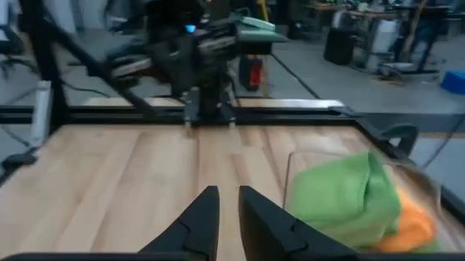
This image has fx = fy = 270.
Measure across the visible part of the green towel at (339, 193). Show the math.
True span ≈ 9.9 cm
Opposite edges: (328, 162), (359, 246)
Span in pixels = √((359 − 328)² + (246 − 162)²) = 90 px
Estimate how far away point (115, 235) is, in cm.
36.6
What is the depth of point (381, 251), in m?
0.260
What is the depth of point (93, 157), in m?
0.528
